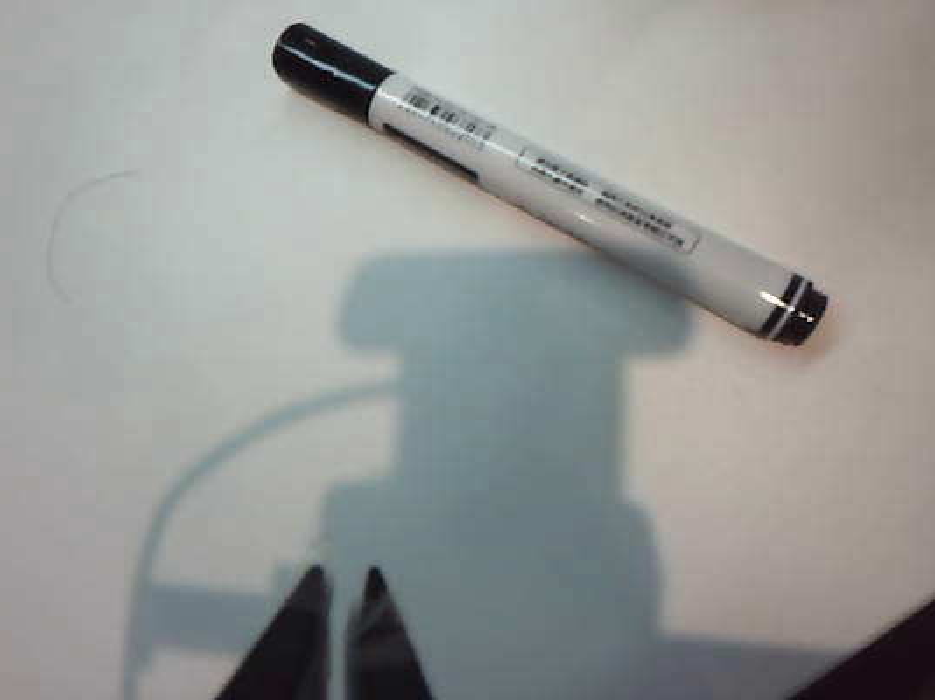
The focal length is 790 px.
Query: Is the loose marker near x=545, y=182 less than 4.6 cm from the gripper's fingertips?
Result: No.
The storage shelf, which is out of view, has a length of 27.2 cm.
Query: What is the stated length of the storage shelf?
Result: 27.2 cm
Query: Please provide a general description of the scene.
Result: A white marker with black ends and printed labelling lies diagonally on a pale surface. A broad bluish-grey shadow falls across the surface beneath it, and two dark, pointed gripper fingers extend into view from the bottom edge.
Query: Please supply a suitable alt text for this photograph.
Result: A black-and-white marker rests on a pale surface beyond a gripper's pointed fingers and a large shadow.
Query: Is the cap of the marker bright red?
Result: No, the cap is black.
